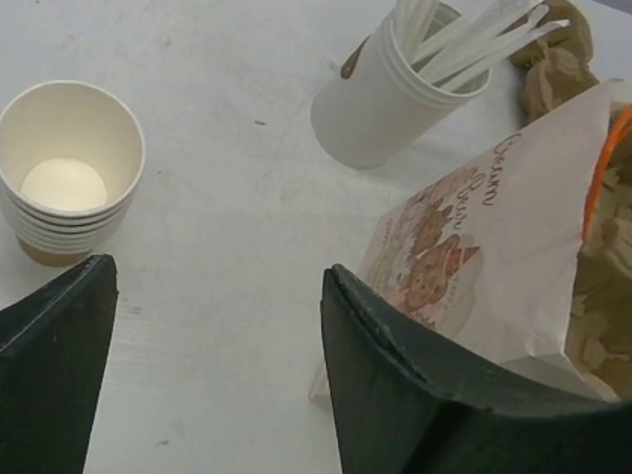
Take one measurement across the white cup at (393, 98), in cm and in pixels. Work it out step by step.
Real size ≈ 9.7 cm
Opposite edges: (350, 60), (427, 129)
Apparent size = √((427 - 350)² + (129 - 60)²) = 103 px
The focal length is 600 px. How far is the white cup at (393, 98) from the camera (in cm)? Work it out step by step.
Distance = focal length · real size / apparent size = 600 · 9.7 / 103 = 56.5 cm
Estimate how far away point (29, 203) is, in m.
0.333
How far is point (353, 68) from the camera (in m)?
0.558
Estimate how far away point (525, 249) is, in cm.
35.2
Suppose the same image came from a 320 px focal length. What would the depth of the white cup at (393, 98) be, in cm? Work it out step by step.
Distance = focal length · real size / apparent size = 320 · 9.7 / 103 = 30.1 cm
